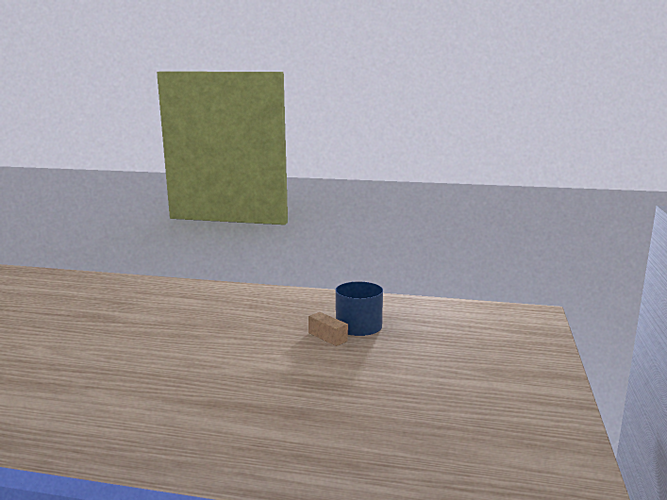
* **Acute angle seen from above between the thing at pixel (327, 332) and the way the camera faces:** 42°
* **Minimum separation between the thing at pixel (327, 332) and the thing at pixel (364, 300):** 1.6cm
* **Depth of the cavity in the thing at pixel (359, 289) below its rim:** 6.1cm
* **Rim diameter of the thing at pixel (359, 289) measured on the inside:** 7.5cm
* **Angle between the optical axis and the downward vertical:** 73°
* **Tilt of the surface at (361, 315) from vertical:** 1°
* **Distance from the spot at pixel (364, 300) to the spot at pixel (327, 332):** 7.6cm
